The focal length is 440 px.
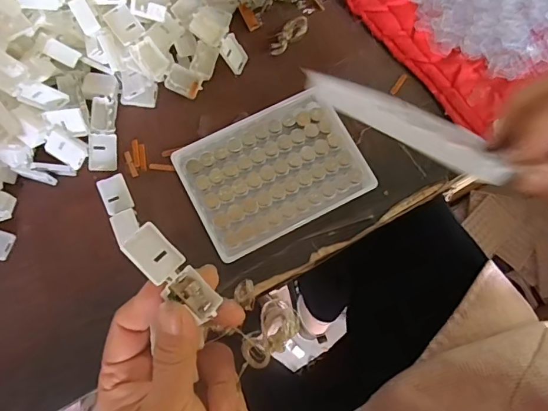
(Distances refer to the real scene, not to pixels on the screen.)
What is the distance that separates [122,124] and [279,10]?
0.158 m

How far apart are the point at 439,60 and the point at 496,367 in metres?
0.260

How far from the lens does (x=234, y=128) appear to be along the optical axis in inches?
13.51

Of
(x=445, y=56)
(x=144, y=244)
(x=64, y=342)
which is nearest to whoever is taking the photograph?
(x=144, y=244)

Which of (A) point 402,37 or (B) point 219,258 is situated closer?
(B) point 219,258

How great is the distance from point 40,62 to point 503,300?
18.02 inches

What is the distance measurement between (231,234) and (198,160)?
0.062m

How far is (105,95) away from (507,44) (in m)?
0.329

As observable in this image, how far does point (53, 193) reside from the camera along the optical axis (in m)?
0.329

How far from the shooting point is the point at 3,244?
31.6 cm

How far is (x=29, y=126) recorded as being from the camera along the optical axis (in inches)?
11.91

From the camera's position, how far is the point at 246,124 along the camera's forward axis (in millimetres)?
344

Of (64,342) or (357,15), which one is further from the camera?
(357,15)

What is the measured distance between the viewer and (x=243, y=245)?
0.323 metres

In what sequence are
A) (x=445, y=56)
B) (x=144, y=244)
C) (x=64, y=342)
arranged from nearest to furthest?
(x=144, y=244)
(x=64, y=342)
(x=445, y=56)

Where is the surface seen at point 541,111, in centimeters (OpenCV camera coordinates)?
(12.2, -4.3, 20.3)

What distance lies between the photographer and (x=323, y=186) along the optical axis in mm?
334

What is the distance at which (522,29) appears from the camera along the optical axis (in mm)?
371

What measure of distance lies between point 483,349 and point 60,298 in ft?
1.137

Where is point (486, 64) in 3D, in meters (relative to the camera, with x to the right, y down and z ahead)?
(0.176, -0.117, 0.368)

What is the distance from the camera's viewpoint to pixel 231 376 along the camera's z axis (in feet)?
0.785

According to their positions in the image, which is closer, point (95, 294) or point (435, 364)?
point (95, 294)

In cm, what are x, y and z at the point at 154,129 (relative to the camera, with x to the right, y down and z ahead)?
(-9.4, -5.9, 34.6)
